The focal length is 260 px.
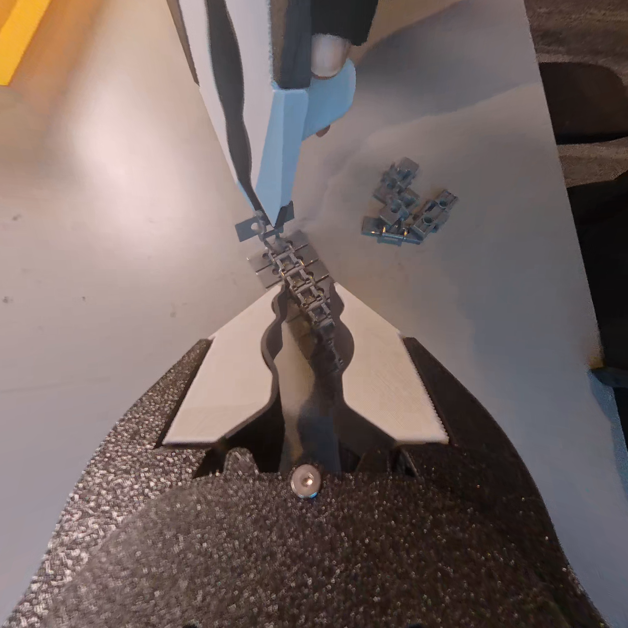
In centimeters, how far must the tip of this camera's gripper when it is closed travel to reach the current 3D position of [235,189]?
8.9

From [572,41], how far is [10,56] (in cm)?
203.1

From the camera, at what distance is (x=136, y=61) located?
199mm

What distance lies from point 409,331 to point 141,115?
23.6cm

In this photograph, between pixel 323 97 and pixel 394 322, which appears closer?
pixel 323 97

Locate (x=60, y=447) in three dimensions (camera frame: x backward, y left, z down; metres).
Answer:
(-0.135, 0.130, 0.068)

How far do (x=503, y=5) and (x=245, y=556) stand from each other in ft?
1.291

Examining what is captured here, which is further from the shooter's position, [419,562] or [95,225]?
[95,225]

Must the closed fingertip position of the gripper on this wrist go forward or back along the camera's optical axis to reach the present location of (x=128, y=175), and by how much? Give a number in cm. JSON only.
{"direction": "forward", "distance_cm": 2.2}

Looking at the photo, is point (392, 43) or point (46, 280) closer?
point (46, 280)

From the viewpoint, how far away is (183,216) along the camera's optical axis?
0.554ft

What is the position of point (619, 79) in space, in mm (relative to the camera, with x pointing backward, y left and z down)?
(-297, -344, -264)

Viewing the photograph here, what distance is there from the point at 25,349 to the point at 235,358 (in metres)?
0.146

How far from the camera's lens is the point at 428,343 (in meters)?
0.154

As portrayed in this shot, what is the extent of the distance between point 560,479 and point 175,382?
19.1cm

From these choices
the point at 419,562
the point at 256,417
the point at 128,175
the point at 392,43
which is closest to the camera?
the point at 419,562

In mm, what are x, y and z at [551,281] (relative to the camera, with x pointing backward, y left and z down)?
(-165, -149, -21)

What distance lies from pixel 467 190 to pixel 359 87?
0.113 meters

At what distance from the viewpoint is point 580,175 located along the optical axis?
1.043m

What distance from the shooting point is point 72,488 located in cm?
13.0

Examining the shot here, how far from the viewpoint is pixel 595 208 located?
18.8cm

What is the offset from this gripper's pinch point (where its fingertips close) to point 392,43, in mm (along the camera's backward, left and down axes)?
(-58, -63, -202)

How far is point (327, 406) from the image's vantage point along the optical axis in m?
0.144

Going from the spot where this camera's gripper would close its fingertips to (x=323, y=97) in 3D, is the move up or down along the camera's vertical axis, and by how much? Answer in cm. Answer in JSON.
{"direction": "up", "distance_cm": 8.2}

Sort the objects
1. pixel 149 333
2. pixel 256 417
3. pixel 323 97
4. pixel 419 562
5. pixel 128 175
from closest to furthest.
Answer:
pixel 419 562 → pixel 256 417 → pixel 323 97 → pixel 149 333 → pixel 128 175

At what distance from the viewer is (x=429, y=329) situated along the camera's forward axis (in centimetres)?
15.6

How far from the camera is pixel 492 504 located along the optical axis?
52mm
